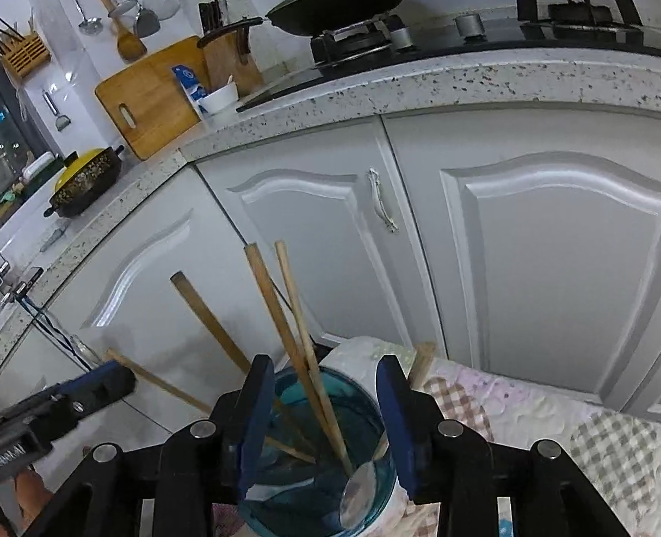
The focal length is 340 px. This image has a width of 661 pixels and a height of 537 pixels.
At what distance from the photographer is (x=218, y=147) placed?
532 millimetres

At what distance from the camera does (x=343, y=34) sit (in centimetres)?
55.4

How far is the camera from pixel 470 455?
0.066m

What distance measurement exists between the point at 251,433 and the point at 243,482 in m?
0.016

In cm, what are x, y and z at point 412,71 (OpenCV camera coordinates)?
(8.6, -20.6, 29.9)

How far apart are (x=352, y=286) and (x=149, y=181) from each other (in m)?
0.457

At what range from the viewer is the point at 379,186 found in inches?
17.84

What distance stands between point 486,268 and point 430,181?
157 millimetres

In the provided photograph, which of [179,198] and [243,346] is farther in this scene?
[243,346]

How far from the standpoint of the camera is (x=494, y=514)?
0.047 meters

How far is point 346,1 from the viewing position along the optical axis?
0.455m

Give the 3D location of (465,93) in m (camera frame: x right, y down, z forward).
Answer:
(0.132, -0.170, 0.275)

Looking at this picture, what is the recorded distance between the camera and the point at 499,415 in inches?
10.39

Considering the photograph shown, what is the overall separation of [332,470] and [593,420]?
0.786 feet

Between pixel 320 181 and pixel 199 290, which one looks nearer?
pixel 320 181

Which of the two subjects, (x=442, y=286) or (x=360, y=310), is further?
(x=360, y=310)

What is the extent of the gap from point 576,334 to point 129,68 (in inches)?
47.15

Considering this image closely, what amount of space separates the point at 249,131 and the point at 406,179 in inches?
9.59

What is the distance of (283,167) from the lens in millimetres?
527

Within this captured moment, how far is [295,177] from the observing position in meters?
0.531

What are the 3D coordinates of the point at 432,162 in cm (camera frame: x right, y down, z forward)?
(12.5, -13.0, 38.5)

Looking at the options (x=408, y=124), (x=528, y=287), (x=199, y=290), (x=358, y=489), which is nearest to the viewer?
(x=358, y=489)

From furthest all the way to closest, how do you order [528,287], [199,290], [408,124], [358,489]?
[199,290] → [528,287] → [408,124] → [358,489]
